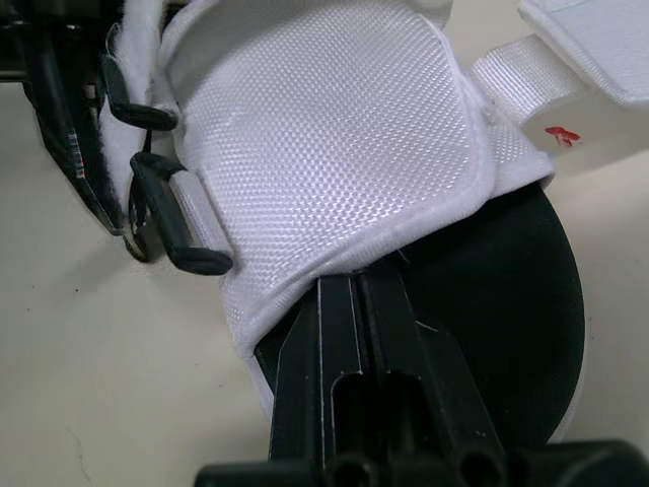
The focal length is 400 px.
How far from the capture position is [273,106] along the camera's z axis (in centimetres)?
10.2

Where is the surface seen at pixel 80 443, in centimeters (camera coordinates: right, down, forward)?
(-6.0, 4.9, 9.6)

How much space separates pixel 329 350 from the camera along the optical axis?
62mm

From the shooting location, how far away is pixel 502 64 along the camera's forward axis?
11.4 centimetres

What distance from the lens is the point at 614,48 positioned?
10.7cm

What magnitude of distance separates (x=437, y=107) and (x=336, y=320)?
60 mm

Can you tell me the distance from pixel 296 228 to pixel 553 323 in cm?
6.2

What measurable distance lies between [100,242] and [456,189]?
111 mm

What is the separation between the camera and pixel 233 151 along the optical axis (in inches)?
3.95

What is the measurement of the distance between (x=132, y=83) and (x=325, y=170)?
0.061 meters

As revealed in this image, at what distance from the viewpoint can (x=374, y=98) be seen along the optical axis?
0.098 m

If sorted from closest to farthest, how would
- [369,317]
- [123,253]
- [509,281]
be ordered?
[369,317] → [509,281] → [123,253]

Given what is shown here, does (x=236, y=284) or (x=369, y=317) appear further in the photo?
(x=236, y=284)

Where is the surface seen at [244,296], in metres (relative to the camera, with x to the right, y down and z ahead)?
(-0.018, 0.012, 0.090)

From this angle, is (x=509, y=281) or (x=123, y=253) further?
(x=123, y=253)

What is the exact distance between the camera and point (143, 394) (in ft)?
0.335

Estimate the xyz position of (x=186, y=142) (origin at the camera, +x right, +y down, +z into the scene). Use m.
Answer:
(-0.038, -0.028, 0.108)

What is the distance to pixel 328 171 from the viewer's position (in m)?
0.090

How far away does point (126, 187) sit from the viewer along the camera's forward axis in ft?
0.371

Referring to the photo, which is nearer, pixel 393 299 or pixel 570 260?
pixel 393 299

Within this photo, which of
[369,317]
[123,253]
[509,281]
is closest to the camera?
[369,317]

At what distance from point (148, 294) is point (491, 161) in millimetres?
101

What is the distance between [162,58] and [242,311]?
2.84 inches
